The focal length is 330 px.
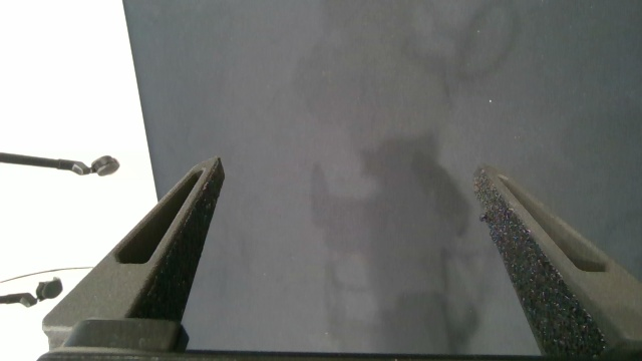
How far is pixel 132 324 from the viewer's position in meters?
0.06

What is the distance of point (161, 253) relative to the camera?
78 millimetres

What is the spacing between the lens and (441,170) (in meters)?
0.27

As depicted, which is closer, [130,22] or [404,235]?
[404,235]

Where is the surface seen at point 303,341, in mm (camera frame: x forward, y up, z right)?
(319, -159, -17)

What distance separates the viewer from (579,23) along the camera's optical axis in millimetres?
233

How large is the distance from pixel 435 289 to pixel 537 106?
16.9cm

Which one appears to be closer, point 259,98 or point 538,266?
point 538,266

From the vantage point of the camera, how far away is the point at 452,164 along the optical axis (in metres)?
0.27

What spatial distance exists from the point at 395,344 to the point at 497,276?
0.358 feet

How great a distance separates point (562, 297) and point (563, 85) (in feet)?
0.75

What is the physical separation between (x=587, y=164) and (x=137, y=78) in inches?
15.81

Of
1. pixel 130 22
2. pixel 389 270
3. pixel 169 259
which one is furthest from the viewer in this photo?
pixel 130 22

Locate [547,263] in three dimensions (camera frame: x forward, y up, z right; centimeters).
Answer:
(8.1, -2.1, 5.7)

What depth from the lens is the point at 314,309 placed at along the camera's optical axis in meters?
0.31

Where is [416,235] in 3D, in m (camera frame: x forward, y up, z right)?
(0.281, -0.048, 0.083)

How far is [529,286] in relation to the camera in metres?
0.09

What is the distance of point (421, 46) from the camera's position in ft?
0.85

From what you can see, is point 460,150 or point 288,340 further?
point 288,340

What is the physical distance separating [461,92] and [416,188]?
0.276 ft

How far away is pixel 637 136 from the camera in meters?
0.23

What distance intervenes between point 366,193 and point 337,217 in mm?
35

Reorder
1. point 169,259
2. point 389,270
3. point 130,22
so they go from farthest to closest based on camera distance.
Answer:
1. point 130,22
2. point 389,270
3. point 169,259
